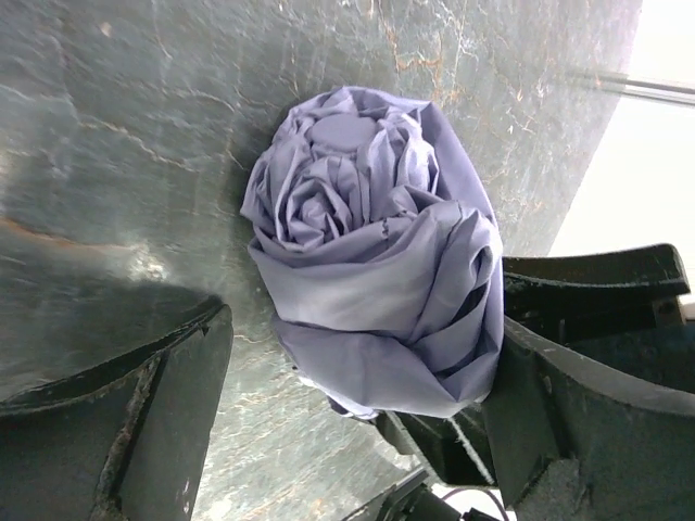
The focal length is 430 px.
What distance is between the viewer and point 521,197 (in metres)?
0.439

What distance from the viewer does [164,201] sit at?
0.116 m

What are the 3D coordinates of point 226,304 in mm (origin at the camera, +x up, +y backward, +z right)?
(-15, -149, -45)

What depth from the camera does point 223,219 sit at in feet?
0.443

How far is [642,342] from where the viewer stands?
16.0 centimetres

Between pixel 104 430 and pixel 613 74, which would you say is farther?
pixel 613 74

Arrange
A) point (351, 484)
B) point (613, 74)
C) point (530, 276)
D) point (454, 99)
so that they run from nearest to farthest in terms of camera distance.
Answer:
1. point (530, 276)
2. point (454, 99)
3. point (351, 484)
4. point (613, 74)

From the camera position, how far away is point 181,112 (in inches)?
4.35

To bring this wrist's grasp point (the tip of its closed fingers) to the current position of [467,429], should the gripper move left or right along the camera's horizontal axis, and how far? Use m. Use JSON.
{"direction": "right", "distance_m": 0.044}

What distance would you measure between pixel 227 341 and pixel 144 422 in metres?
0.058

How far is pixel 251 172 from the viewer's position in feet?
0.449

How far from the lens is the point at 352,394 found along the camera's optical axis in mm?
129

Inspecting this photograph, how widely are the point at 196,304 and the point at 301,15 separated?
0.097 meters

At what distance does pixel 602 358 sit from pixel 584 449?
0.352ft

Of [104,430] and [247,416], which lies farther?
[247,416]

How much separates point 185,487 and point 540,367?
3.65 inches

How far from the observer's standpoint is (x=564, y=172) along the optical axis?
582 millimetres

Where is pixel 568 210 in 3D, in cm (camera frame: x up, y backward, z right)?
(9.3, -75.9, 38.4)

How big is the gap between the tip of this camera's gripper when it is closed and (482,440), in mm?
69

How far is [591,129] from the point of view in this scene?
63.2 centimetres

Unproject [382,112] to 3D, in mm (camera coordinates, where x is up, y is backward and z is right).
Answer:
(46, -132, 9)

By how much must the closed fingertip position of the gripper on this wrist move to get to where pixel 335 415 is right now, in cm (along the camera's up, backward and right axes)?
(-7.6, -11.6, -1.0)

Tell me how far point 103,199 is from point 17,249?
0.068ft

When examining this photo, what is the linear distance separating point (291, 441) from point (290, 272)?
0.141m

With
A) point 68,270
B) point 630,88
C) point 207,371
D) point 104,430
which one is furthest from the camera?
point 630,88

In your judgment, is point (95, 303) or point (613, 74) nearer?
point (95, 303)

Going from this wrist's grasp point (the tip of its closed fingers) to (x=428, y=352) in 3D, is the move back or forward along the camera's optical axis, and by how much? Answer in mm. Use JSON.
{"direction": "back", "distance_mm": 28}
